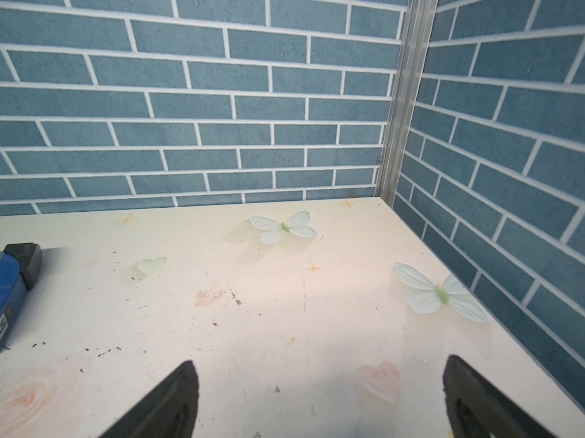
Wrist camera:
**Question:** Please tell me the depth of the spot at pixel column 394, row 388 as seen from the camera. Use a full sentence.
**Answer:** The spot at pixel column 394, row 388 is at a depth of 20.1 cm.

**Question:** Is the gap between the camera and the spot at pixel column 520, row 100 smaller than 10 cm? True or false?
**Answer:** false

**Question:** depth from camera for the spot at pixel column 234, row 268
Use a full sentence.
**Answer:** The estimated depth of the spot at pixel column 234, row 268 from the camera is 33.3 cm.

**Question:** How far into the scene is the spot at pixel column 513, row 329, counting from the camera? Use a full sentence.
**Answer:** The spot at pixel column 513, row 329 is at a depth of 27.1 cm.

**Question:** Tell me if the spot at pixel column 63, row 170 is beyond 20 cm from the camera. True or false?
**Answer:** true

